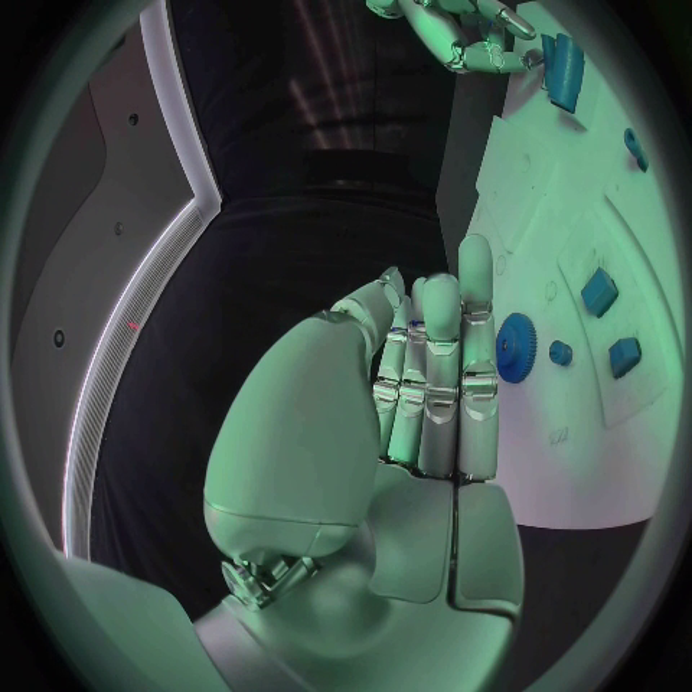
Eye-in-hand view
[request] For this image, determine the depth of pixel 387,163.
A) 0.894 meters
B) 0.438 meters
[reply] A
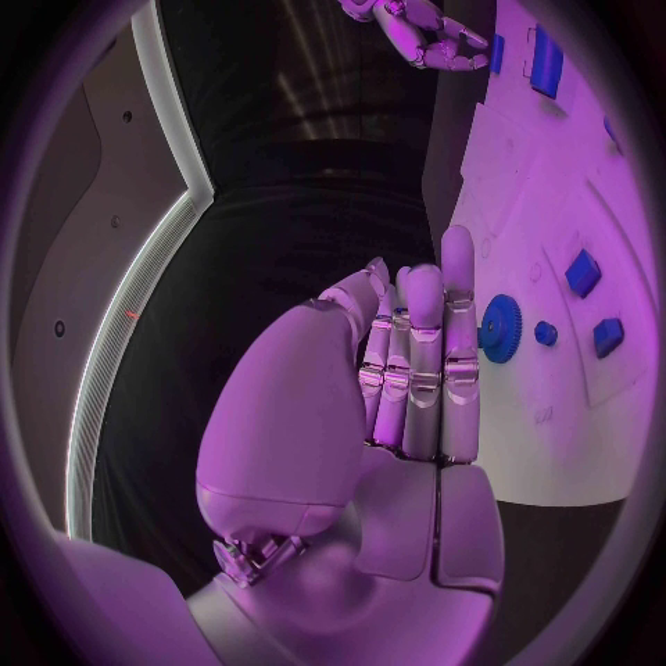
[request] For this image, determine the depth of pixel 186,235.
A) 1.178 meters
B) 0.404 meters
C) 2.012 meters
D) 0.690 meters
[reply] A
